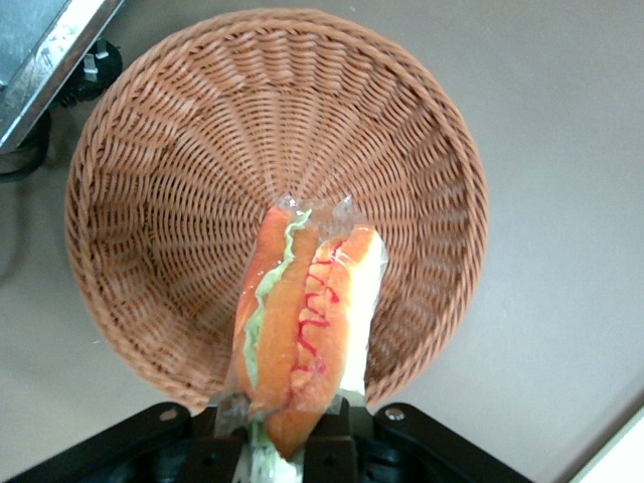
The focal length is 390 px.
What's the range from the camera to the basket at 172,201 in centimetres?
The depth is 30.0 centimetres.
please estimate depth for the spot at 238,122
(in centimetres)
Looks like 29.6 centimetres.
What distance is the spot at 311,261 from the camera at in centimetres?
Close to 15.3 centimetres.
How far away from the viewer does the spot at 194,362 sit in centimetres?
Approximately 30.0 centimetres.
Less than 62 centimetres between the lens and the spot at 423,162?
yes
